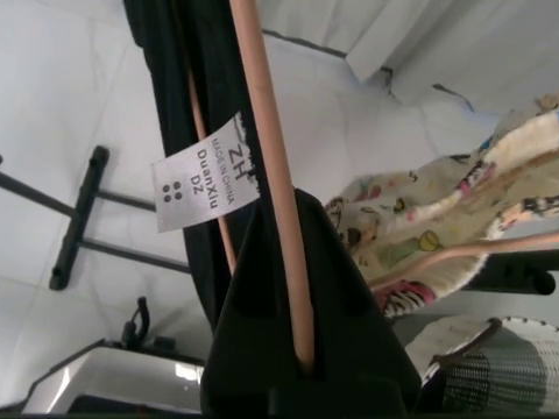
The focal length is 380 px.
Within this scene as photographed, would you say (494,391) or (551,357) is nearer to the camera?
(551,357)

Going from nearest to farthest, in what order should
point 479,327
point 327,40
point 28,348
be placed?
1. point 479,327
2. point 28,348
3. point 327,40

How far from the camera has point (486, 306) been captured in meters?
1.17

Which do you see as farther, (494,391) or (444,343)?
(494,391)

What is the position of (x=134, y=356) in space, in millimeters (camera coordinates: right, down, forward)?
(-303, 307, 760)

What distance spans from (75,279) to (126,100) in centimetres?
54.0

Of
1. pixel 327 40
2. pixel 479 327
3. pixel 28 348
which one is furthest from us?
pixel 327 40

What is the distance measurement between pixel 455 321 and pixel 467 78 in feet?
2.53

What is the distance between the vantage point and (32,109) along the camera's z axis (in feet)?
3.40

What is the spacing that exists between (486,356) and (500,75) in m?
0.77

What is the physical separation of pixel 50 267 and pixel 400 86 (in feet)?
3.78

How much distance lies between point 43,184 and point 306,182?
0.76 m

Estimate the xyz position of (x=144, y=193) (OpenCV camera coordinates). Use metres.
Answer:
(-0.390, -0.046, 1.061)

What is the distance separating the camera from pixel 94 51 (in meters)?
1.10

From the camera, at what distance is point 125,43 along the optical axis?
1.11 metres

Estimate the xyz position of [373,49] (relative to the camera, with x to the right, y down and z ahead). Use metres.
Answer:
(0.266, -0.460, 1.094)

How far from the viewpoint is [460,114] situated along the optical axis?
1261mm

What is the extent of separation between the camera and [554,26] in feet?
2.93

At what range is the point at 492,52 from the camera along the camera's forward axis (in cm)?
102.8

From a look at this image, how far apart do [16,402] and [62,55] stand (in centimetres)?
97.8

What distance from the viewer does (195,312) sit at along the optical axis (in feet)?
3.39

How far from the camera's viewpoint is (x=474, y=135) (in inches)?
49.55

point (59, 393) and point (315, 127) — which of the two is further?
point (315, 127)
